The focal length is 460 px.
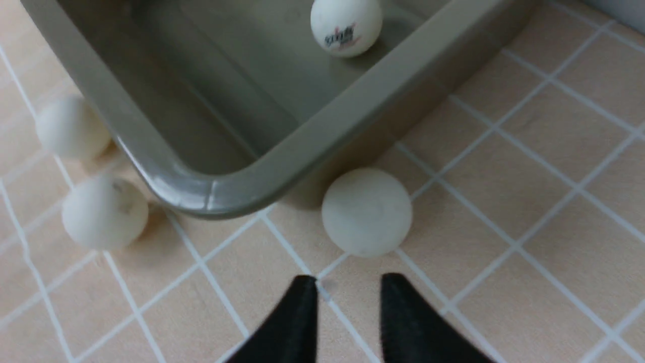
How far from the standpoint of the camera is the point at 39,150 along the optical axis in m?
0.29

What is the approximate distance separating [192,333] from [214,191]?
10.5cm

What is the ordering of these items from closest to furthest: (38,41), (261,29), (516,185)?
1. (516,185)
2. (261,29)
3. (38,41)

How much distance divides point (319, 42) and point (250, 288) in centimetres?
13.5

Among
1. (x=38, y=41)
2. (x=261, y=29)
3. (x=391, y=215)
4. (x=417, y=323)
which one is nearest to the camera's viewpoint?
(x=417, y=323)

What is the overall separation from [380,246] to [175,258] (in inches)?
4.36

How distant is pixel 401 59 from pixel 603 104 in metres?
0.13

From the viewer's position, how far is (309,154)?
0.14 meters

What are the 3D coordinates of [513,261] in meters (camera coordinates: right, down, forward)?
(0.078, 0.031, 0.196)

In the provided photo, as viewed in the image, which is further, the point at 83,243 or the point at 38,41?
the point at 38,41

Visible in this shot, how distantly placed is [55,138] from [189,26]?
0.377ft

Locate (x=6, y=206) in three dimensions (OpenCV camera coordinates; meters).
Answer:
(-0.197, 0.010, 0.277)

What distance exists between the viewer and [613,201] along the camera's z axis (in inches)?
7.78

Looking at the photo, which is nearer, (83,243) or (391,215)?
(391,215)

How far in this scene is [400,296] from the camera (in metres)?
0.10

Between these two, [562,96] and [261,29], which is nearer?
[562,96]

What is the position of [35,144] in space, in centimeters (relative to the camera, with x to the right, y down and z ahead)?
(-19.2, -2.9, 29.7)

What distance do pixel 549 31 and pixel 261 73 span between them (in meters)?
0.16

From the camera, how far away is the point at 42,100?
0.32 m

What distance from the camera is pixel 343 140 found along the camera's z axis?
0.14 m

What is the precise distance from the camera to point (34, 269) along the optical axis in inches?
9.88

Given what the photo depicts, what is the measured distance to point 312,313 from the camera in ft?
0.33

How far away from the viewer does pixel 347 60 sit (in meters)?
0.26
